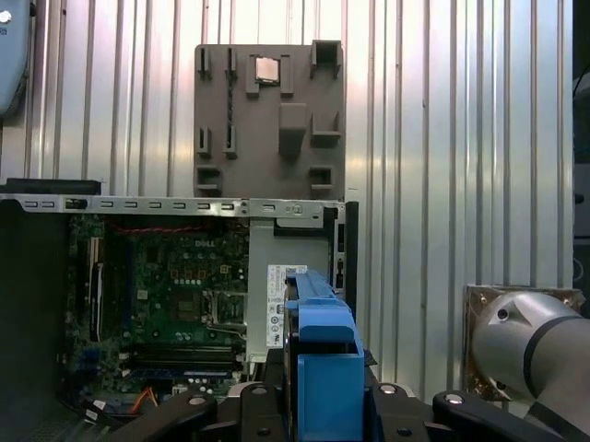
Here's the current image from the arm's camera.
* **the spot at [403, 68] z distance from camera (cm):** 52.3
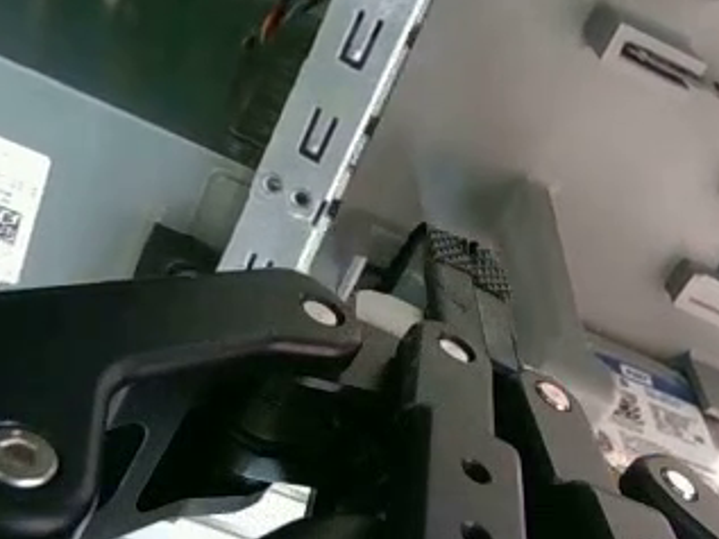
* **the spot at [447, 35] z distance from camera (cm):** 34.5
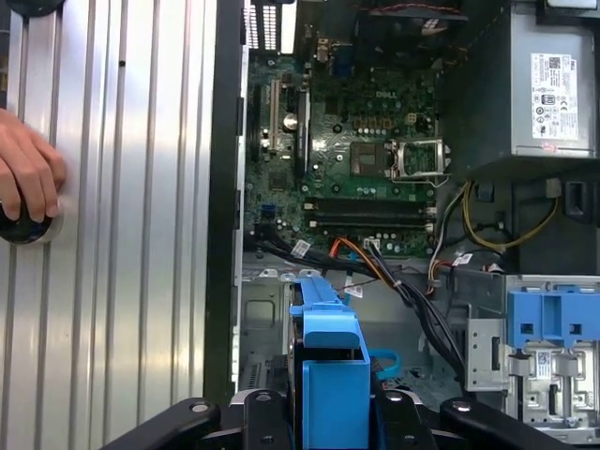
* **the spot at [203, 64] z distance from camera (cm):** 47.4
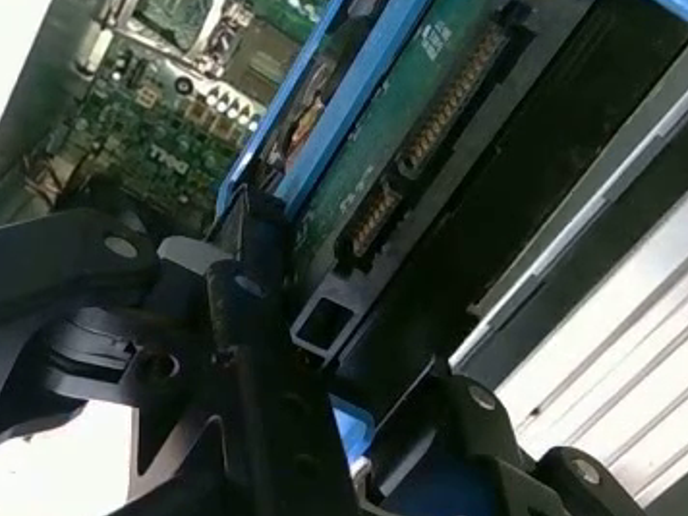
* **the spot at [250, 333] z distance from camera (cm):** 10.5
